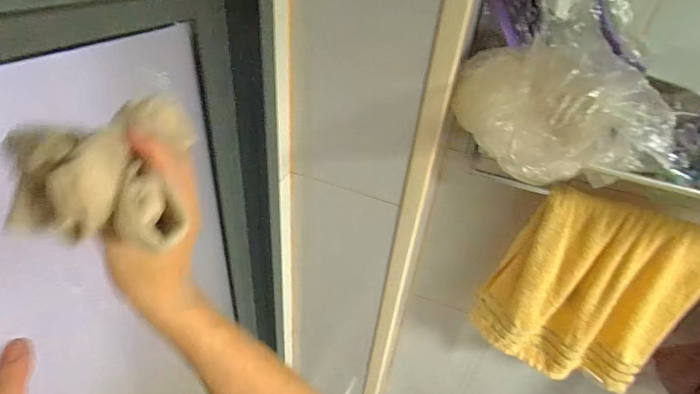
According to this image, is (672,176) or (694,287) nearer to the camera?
(672,176)

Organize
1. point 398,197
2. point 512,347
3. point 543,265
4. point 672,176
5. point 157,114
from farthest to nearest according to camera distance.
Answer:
point 512,347, point 543,265, point 398,197, point 672,176, point 157,114

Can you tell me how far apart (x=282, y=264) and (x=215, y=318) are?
0.36m

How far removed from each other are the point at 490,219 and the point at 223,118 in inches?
19.11

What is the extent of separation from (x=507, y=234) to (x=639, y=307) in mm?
213

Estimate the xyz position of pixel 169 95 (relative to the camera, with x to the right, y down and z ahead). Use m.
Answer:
(-0.145, -0.081, 0.307)

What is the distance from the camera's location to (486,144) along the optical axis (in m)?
0.41

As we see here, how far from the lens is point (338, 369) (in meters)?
1.14

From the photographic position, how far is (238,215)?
57.9cm

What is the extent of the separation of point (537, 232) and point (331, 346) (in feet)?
2.50

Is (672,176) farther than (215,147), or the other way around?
(215,147)

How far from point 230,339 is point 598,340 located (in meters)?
0.62

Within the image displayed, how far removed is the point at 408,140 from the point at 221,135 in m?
0.24

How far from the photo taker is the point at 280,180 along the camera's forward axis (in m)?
0.56

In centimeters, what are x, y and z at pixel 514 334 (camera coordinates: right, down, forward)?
(29.6, 24.8, 69.0)

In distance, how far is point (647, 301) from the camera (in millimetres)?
565

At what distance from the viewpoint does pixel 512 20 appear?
1.574 feet

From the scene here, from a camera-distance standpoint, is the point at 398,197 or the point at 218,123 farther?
the point at 398,197

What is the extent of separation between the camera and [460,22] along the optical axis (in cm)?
38.6

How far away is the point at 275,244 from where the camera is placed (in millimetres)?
609

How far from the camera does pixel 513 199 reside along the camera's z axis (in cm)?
59.8

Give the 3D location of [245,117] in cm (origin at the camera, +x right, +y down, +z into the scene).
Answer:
(-13.9, -10.7, 51.2)

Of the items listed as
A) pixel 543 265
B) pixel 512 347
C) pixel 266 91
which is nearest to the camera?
pixel 266 91
